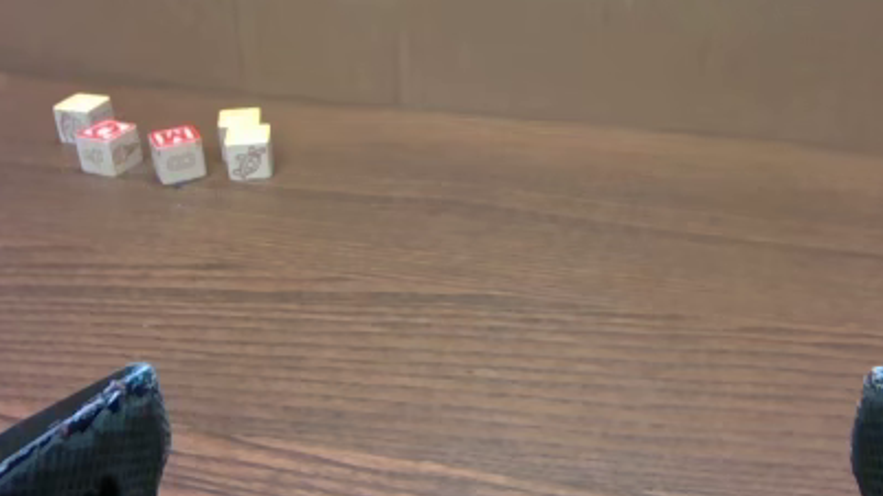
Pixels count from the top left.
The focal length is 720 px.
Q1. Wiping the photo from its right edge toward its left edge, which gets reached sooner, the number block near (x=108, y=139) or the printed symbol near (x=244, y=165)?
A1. the printed symbol

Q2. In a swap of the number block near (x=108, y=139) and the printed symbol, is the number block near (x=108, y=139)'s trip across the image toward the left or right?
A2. right

